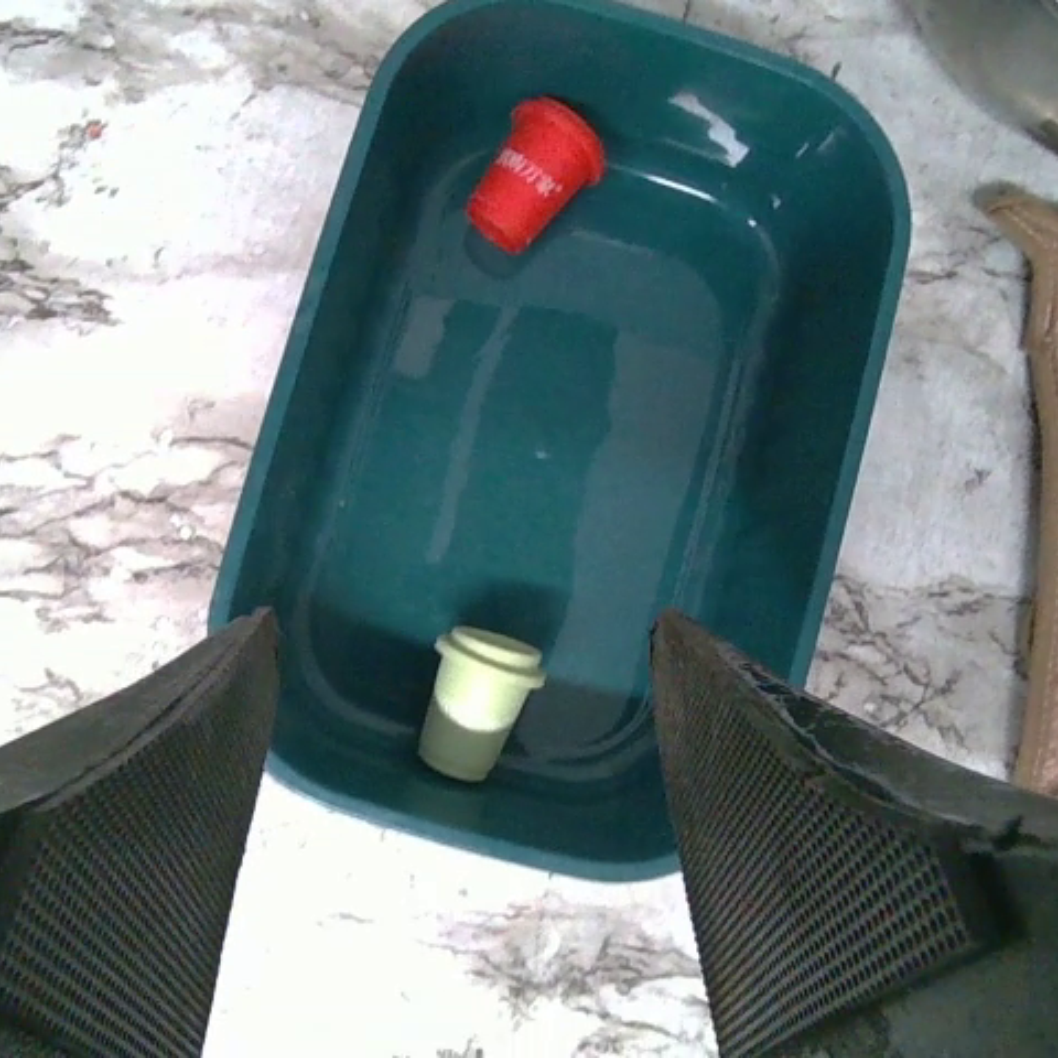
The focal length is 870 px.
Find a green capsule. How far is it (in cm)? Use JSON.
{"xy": [472, 706], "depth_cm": 26.7}
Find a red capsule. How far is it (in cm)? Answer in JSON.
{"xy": [536, 175], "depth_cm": 28.1}
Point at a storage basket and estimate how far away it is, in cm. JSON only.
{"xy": [627, 422], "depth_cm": 30.7}
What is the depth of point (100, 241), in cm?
30.2
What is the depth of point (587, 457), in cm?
30.5
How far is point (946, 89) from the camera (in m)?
0.33
